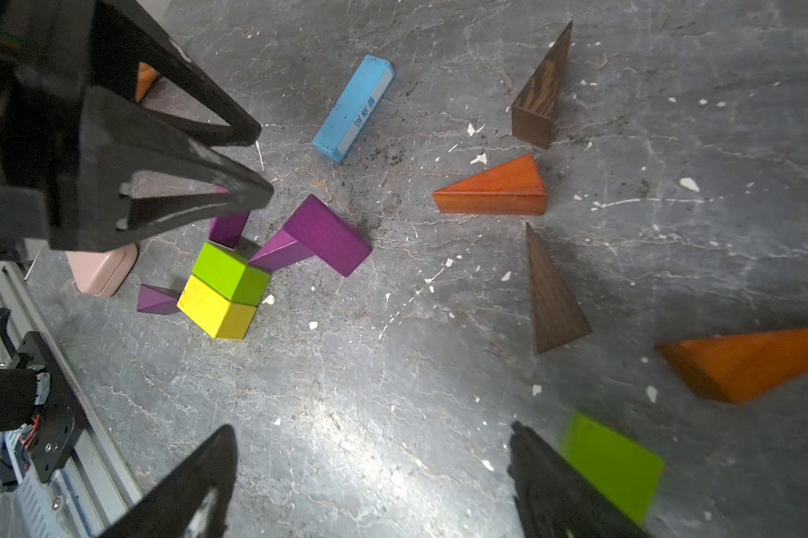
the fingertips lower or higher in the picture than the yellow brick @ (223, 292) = lower
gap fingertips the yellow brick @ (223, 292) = 8 in
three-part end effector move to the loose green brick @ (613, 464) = right 4 in, down 2 in, forward 1 in
